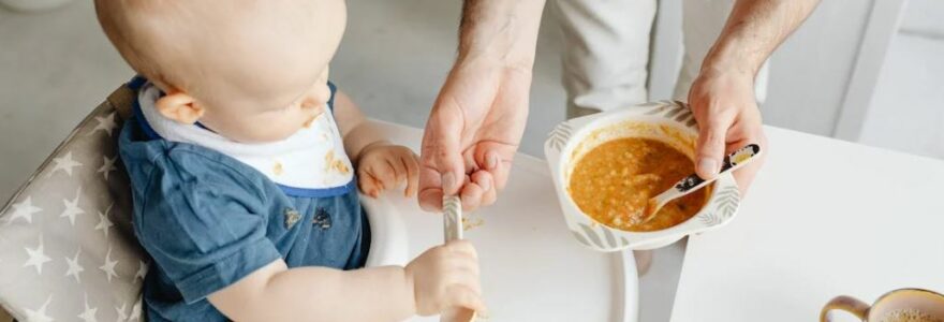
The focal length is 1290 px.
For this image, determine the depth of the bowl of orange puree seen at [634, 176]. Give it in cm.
104.6 cm.
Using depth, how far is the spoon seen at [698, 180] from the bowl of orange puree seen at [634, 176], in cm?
6.1 cm.
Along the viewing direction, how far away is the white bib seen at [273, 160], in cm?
98.5 cm.
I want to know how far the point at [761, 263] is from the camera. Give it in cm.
100.4 cm.
